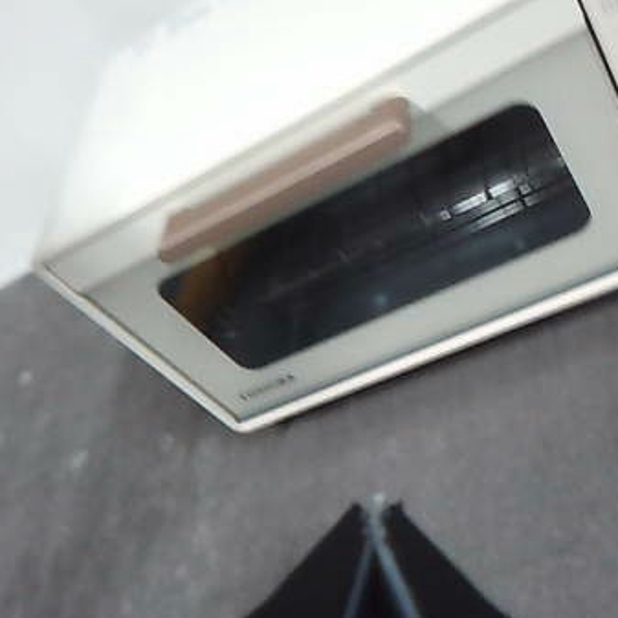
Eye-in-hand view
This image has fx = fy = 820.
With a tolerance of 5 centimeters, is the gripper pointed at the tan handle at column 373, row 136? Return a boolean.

True

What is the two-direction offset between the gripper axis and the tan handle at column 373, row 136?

Left by 3 millimeters, up by 36 millimeters

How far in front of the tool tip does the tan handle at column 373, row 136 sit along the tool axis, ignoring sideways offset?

Roughly 239 millimeters

